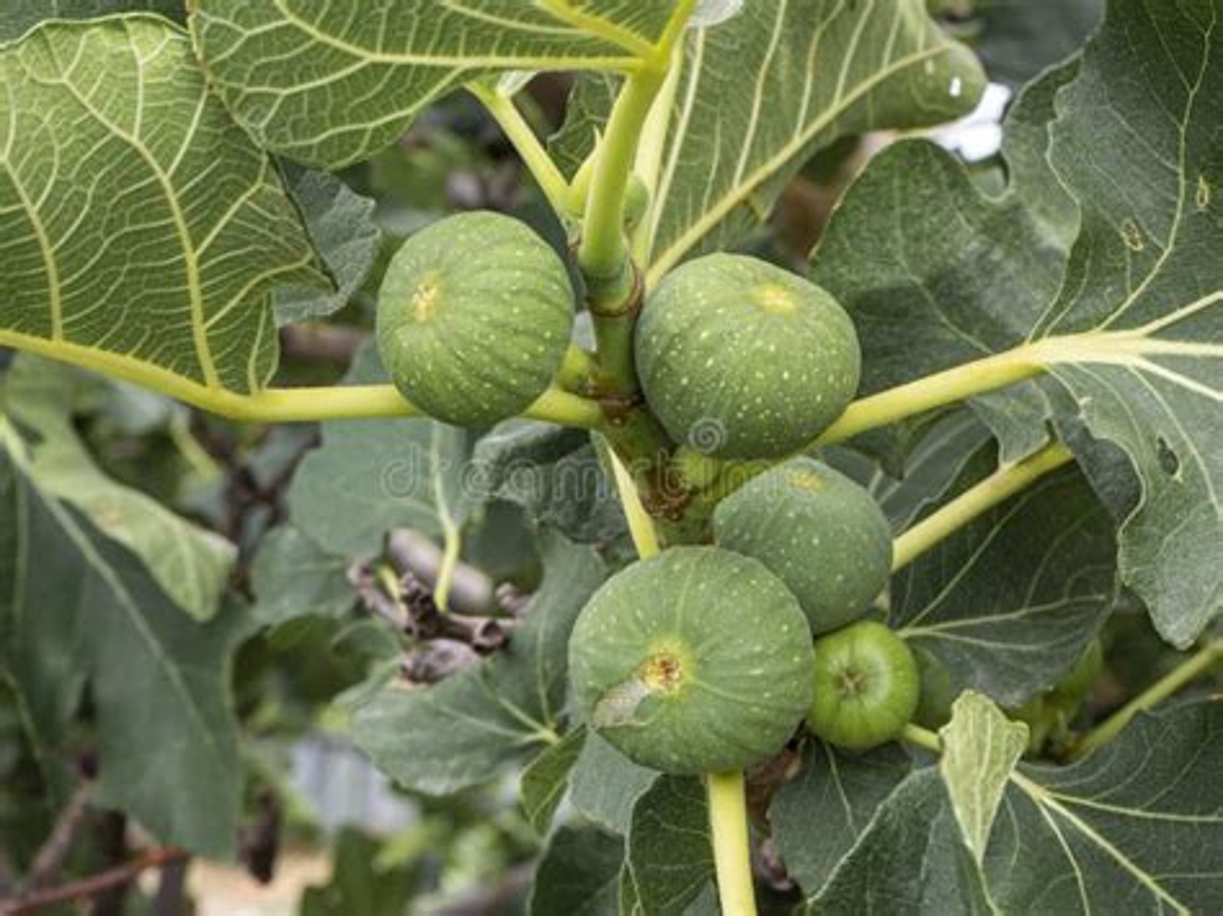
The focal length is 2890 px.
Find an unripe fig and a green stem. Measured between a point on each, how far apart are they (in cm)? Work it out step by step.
Unripe fig: at (692, 661), depth ≈ 51.1 cm
Green stem: at (612, 194), depth ≈ 49.9 cm
Offset in the image plane ≈ 8.3 cm
Depth offset = 51.1 - 49.9 = 1.2 cm
Total distance = √(offset in the image plane² + depth offset²) = √(8.3² + 1.2²) = 8.4 cm
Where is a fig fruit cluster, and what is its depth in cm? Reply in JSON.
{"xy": [718, 414], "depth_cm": 50.6}
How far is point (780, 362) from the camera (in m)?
0.502
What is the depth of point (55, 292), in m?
0.513
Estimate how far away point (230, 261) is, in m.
0.529
